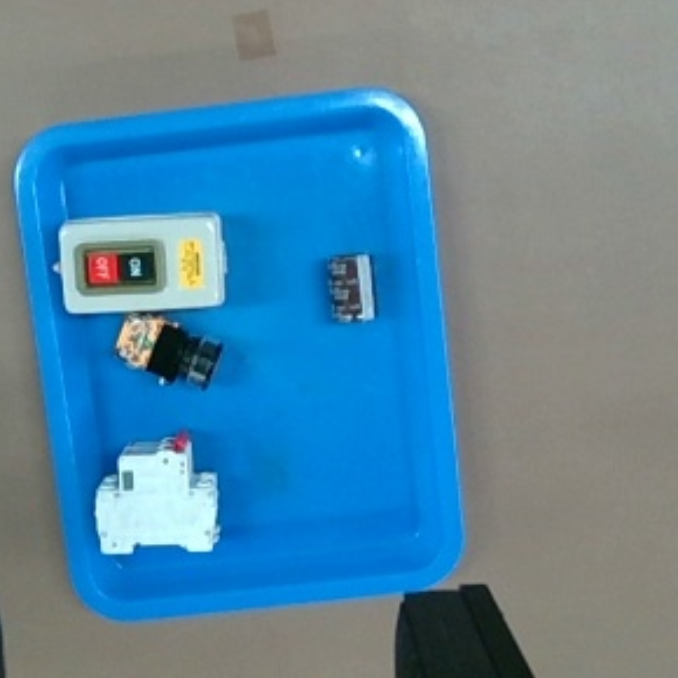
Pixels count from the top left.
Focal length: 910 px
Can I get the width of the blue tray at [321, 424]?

0.258 m

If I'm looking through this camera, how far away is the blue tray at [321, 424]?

0.616 m

